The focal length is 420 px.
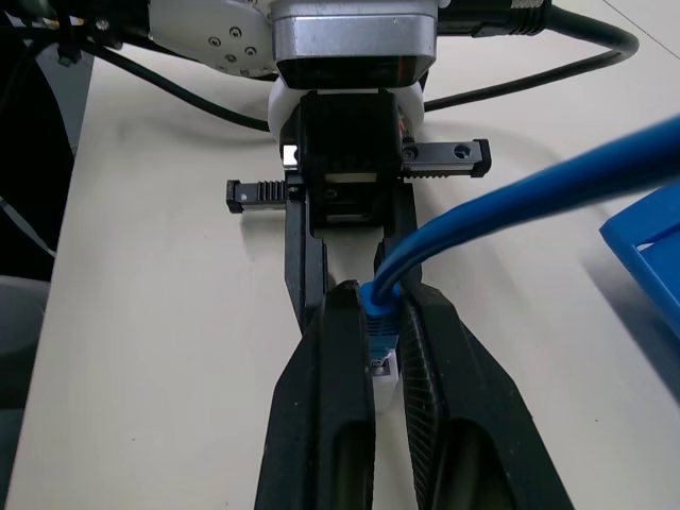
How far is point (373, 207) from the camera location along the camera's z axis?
0.171 metres

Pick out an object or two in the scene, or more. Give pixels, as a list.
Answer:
- blue cable [530, 181]

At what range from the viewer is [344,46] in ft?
0.322

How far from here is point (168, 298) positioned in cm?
17.9

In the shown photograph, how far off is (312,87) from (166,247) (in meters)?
0.107

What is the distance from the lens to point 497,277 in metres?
0.187

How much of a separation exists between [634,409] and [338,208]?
5.41 inches

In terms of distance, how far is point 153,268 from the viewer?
0.188 m

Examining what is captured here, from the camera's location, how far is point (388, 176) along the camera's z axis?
15.2 centimetres

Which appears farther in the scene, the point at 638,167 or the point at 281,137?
the point at 281,137

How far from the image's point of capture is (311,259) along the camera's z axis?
0.144 metres

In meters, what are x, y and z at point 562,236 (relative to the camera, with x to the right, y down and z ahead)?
(0.110, -0.009, 0.201)

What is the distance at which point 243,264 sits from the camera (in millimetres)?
187

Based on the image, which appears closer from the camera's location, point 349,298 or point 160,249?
point 349,298

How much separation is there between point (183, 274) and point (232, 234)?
28 mm

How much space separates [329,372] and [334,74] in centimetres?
8.3

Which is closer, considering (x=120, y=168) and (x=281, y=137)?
(x=281, y=137)

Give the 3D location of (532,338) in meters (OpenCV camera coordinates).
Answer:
(0.082, 0.034, 0.173)
